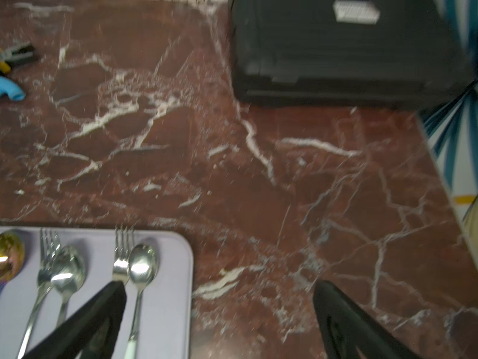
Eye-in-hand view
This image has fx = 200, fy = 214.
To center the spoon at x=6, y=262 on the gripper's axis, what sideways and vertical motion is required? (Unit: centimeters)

left: 25.3 / down: 10.4

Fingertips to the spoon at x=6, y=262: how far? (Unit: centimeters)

29.3

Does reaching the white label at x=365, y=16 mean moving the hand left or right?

right

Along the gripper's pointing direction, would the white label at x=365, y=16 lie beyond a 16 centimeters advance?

yes

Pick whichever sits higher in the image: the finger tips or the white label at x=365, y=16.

the white label at x=365, y=16

